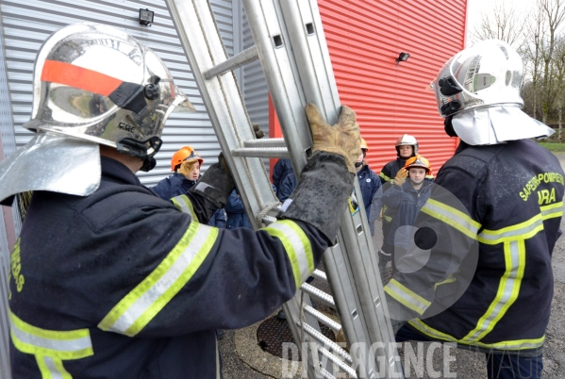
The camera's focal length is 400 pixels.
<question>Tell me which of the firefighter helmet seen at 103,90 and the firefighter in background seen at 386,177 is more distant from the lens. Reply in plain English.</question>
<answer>Between the firefighter helmet seen at 103,90 and the firefighter in background seen at 386,177, the one lying at greater depth is the firefighter in background.</answer>
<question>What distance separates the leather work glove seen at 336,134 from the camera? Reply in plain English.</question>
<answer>The leather work glove seen at 336,134 has a depth from the camera of 780 millimeters.</answer>
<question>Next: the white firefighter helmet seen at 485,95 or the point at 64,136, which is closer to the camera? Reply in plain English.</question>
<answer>Comparing how far the white firefighter helmet seen at 485,95 and the point at 64,136 are from the camera, the nearer is the point at 64,136.</answer>
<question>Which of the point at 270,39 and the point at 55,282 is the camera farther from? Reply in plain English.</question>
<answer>Seen from the camera, of the point at 270,39 and the point at 55,282 the further one is the point at 270,39.</answer>
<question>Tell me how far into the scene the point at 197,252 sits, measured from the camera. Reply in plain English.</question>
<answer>From the lens, the point at 197,252 is about 650 millimeters away.</answer>
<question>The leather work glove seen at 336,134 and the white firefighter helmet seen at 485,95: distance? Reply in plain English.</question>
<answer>Straight-line distance, the leather work glove seen at 336,134 to the white firefighter helmet seen at 485,95: 559 millimeters.</answer>
